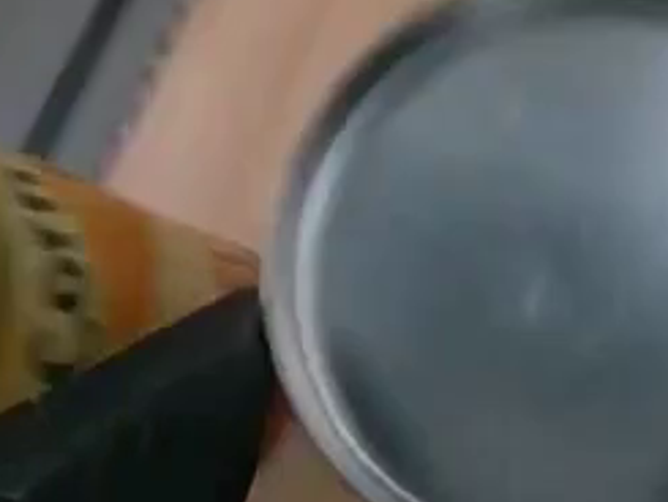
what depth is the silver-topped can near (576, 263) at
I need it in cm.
9.4 centimetres
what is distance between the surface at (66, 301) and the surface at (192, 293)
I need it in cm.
3.4 centimetres
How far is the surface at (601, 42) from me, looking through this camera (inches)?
3.8 inches
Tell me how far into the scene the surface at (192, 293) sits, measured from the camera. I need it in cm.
18.0 centimetres
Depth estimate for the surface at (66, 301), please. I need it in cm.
14.9 centimetres
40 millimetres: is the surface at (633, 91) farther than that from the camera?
yes
